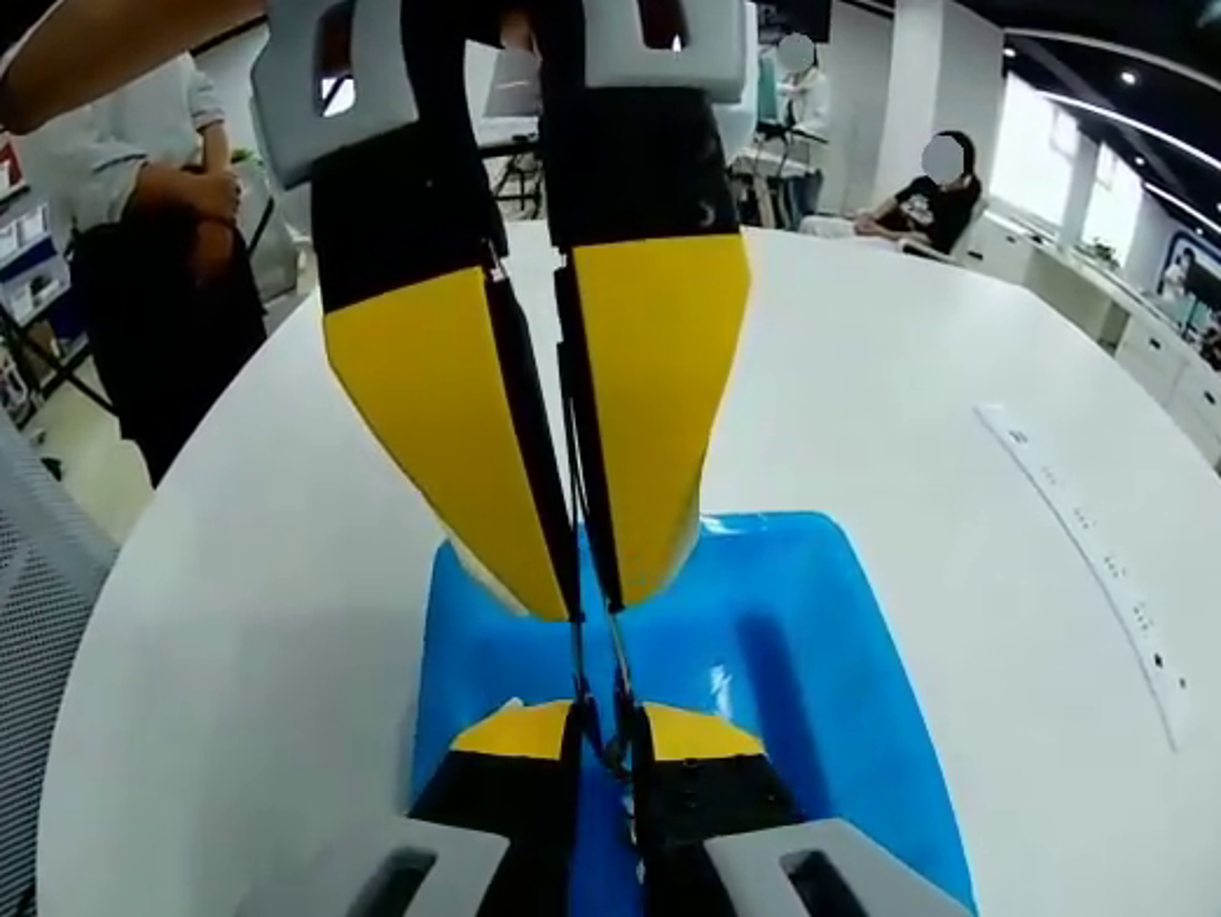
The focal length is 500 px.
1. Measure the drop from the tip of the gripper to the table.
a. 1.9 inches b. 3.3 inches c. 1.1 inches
c
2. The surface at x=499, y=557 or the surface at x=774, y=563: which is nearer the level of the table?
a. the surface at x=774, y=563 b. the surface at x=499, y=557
a
